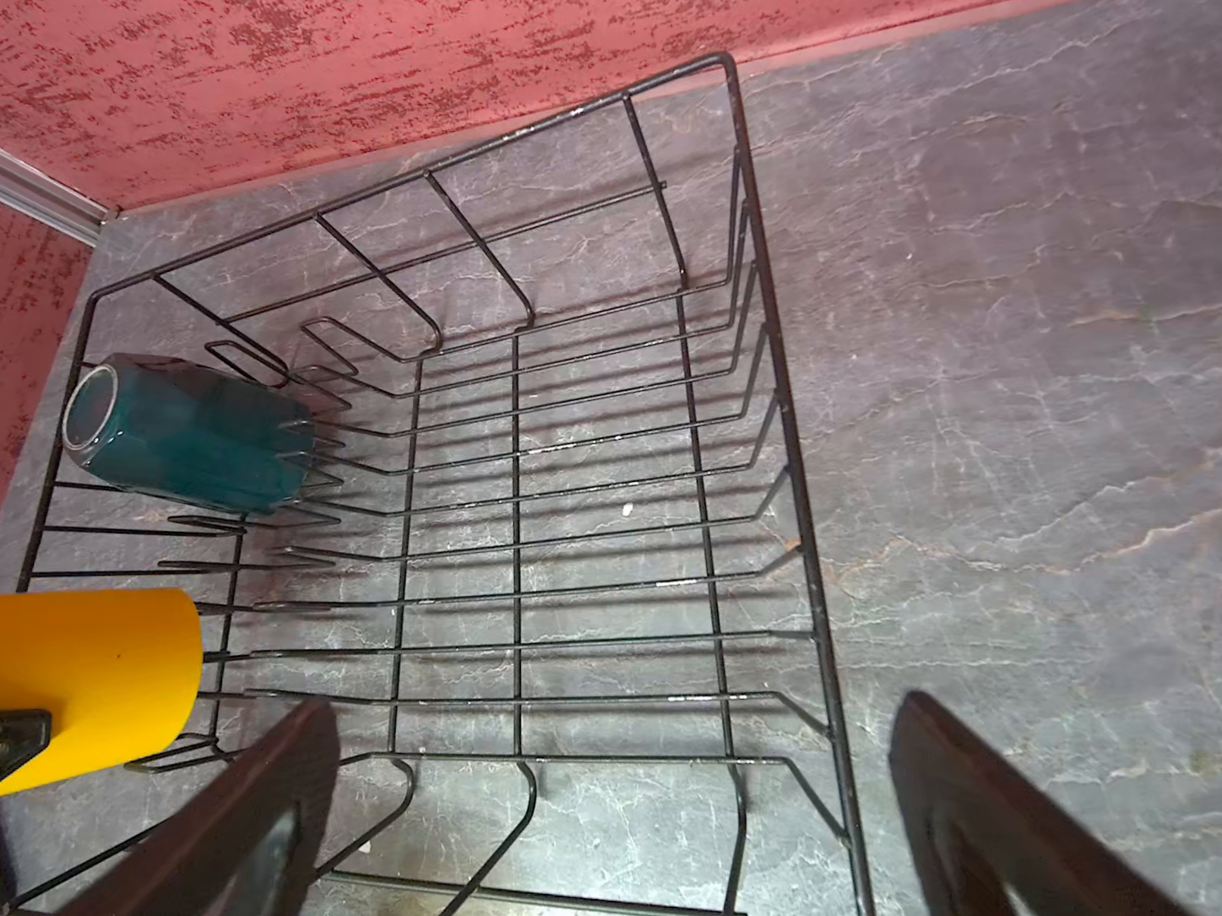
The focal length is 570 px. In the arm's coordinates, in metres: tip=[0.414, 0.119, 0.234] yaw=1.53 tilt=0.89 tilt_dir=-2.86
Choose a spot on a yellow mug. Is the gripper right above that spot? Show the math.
Yellow mug: at (60, 676)
Where the gripper would land: (769, 675)
Offset right in the image ≈ -0.291 m
Offset up in the image ≈ -0.002 m
Image right, in the arm's axes = (cos(yaw), sin(yaw)) = (cos(1.53), sin(1.53)) = (0.041, 0.999)
Image up, in the arm's axes = (-sin(yaw), cos(yaw)) = (-0.999, 0.041)
Move = offset right * image right + offset up * image up = -0.291 * (0.041, 0.999) + (-0.002) * (-0.999, 0.041) = (-0.010, -0.291) m
Target = tip + move = (0.414, 0.119) + (-0.010, -0.291) = (0.404, -0.172) m
Length of the move = sqrt((-0.010)^2 + (-0.291)^2) = 0.291 m
Lined up (within 0.02 m)? 0.291 >= 0.02, so no
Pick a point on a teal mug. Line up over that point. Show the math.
Teal mug: at (201, 441)
Where the gripper would land: (769, 675)
Offset right in the image ≈ -0.301 m
Offset up in the image ≈ 0.116 m
Image right, in the arm's axes = (cos(yaw), sin(yaw)) = (cos(1.53), sin(1.53)) = (0.041, 0.999)
Image up, in the arm's axes = (-sin(yaw), cos(yaw)) = (-0.999, 0.041)
Move = offset right * image right + offset up * image up = -0.301 * (0.041, 0.999) + 0.116 * (-0.999, 0.041) = (-0.128, -0.296) m
Target = tip + move = (0.414, 0.119) + (-0.128, -0.296) = (0.286, -0.177) m
Length of the move = sqrt((-0.128)^2 + (-0.296)^2) = 0.322 m
Lined up already (within 0.02 m)? 0.322 >= 0.02, so no
